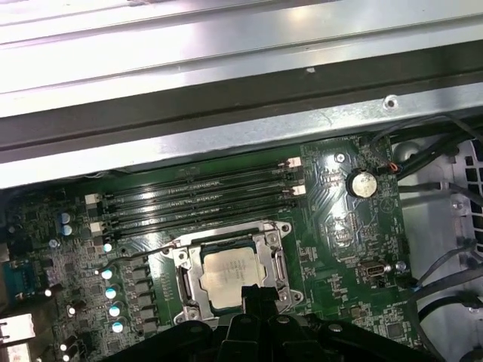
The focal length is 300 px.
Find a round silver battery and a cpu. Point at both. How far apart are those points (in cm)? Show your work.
Round silver battery: at (362, 183), depth ~ 23.5 cm
Cpu: at (230, 275), depth ~ 22.9 cm
Difference across the image ~ 12.6 cm
Depth difference = 23.5 - 22.9 = 0.6 cm
Distance = sqrt(difference across the image**2 + depth difference**2) = sqrt(12.6**2 + 0.6**2) = 12.6 cm
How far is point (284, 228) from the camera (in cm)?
24.0
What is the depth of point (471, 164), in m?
0.243
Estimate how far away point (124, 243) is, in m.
0.232
